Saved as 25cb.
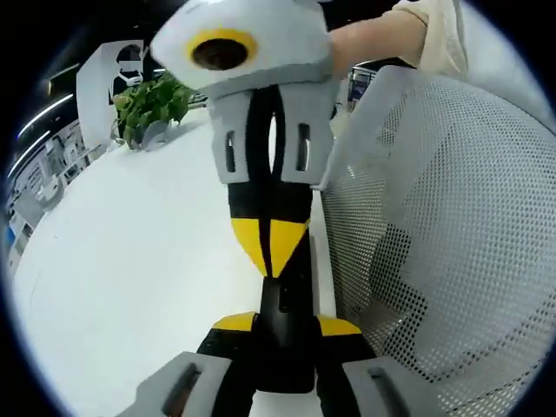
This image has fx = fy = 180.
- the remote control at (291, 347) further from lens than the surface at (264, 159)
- no
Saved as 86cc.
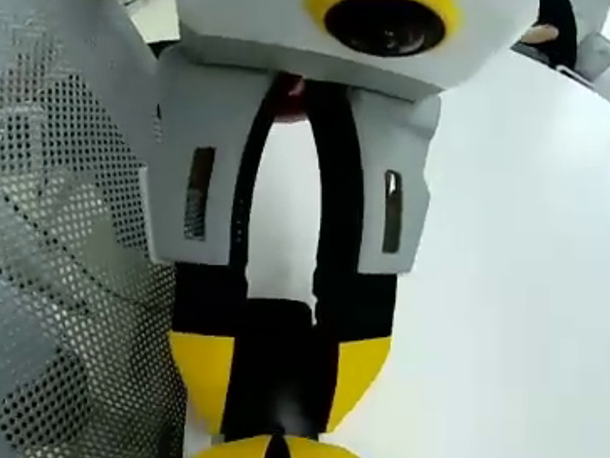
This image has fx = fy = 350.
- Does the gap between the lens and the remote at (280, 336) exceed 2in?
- yes
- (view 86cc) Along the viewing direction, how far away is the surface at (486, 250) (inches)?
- ~8.6in
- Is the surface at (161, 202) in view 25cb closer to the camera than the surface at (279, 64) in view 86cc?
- no
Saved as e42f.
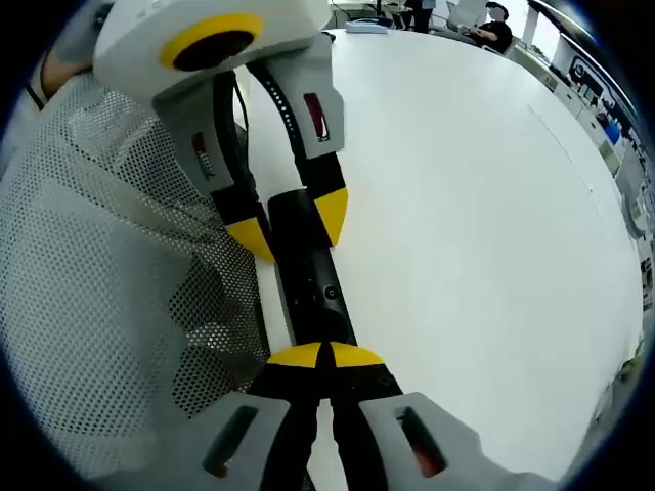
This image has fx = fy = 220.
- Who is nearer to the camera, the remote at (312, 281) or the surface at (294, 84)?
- the surface at (294, 84)
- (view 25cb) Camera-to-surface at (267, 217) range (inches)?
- ~4.9in
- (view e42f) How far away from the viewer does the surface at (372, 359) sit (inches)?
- ~3.3in
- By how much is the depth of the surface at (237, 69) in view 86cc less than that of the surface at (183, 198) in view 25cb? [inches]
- 5.7in
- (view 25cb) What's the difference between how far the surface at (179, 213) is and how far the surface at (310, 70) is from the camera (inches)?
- ~5.7in
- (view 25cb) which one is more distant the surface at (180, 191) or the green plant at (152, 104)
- the green plant at (152, 104)
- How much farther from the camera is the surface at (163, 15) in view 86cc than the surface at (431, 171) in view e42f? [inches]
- 94.3in
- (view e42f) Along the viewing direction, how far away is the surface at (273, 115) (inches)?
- ~9.1in
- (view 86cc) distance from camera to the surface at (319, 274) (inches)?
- ~5.1in
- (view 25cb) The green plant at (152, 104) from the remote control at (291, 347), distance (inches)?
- ~29.2in
